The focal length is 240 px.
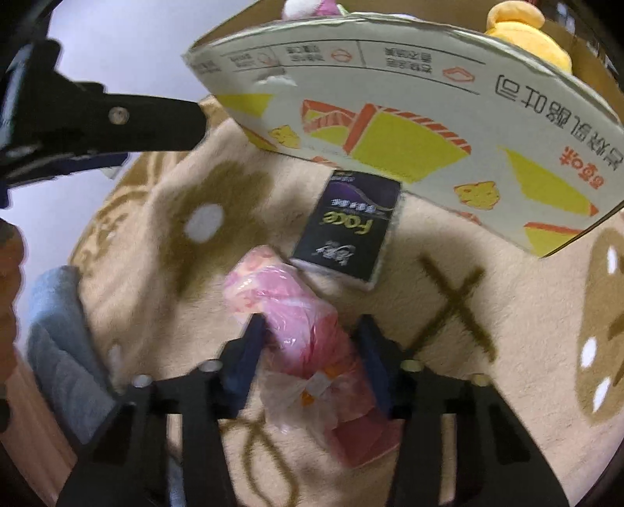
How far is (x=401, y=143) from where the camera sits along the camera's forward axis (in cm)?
9.8

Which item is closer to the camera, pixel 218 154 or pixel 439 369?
pixel 439 369

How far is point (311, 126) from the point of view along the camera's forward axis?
0.402 feet

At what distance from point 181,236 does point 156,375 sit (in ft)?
0.344

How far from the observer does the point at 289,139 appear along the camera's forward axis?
14.7 cm

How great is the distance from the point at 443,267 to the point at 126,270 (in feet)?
0.796

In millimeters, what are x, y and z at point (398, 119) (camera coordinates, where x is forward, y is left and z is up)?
(84, -37, 59)

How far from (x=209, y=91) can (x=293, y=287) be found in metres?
0.142

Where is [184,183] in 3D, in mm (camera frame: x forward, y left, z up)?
(186, 113, 68)

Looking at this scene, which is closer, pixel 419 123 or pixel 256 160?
pixel 419 123

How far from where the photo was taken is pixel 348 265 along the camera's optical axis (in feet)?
0.362

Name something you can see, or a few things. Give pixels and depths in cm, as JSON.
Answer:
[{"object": "pink plastic-wrapped pack", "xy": [300, 335], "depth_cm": 9.8}, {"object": "dark tissue pack", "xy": [351, 226], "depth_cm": 11.7}, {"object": "flowered rug", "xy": [488, 324], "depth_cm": 9.0}]

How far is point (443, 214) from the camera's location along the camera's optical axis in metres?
0.114

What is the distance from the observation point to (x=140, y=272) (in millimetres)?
163

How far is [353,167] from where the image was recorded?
0.467 feet

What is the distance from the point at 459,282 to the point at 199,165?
0.709 ft

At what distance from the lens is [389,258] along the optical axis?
4.58 inches
